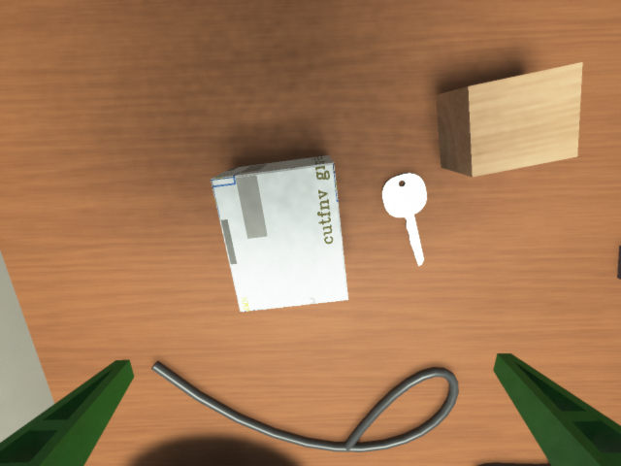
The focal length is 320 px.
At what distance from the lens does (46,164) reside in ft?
0.607

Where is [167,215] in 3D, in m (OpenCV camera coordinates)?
(-0.086, -0.011, 0.194)

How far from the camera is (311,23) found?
0.534ft

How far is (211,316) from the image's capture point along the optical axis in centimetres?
21.6

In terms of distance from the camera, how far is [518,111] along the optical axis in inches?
5.50

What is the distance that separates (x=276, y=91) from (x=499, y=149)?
114 mm

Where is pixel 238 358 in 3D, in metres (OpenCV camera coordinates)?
(-0.051, 0.088, 0.226)

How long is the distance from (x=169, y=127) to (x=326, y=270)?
117 mm

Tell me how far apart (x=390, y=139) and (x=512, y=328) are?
154mm

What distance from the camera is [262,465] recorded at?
258 millimetres

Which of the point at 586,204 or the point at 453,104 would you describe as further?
the point at 586,204

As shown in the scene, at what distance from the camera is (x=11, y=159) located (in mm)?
184

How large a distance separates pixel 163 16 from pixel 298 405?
0.257 m

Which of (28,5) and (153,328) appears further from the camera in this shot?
(153,328)

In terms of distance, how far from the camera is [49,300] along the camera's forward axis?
0.212 meters

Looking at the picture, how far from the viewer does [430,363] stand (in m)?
0.227

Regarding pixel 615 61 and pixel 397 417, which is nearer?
pixel 615 61
